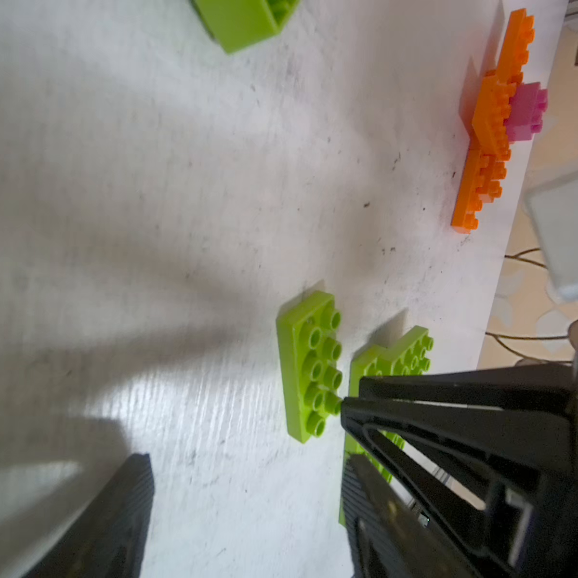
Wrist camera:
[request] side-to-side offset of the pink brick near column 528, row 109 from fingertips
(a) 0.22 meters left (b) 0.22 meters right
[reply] b
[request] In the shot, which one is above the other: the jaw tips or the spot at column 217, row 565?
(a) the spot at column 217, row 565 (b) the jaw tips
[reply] b
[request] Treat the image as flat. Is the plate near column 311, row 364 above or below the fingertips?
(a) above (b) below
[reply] a
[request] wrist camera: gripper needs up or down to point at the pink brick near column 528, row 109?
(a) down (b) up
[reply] b
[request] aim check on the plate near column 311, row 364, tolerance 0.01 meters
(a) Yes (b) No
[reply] b
